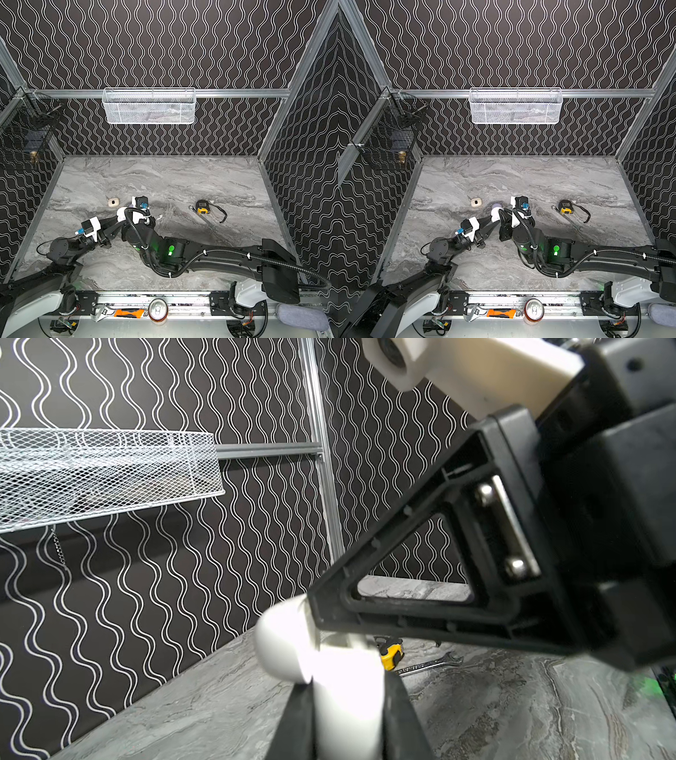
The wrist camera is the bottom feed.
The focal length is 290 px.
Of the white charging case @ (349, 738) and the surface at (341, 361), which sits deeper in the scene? the surface at (341, 361)
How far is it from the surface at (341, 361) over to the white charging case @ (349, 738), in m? 0.939 m
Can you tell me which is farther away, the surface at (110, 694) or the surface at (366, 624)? the surface at (110, 694)
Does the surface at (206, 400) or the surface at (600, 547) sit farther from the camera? the surface at (206, 400)
